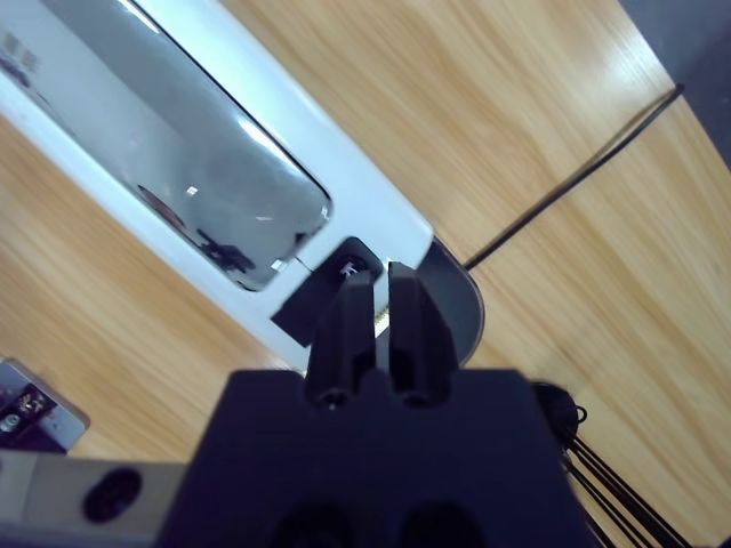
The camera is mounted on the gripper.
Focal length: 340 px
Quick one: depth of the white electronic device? approximately 4.7 inches
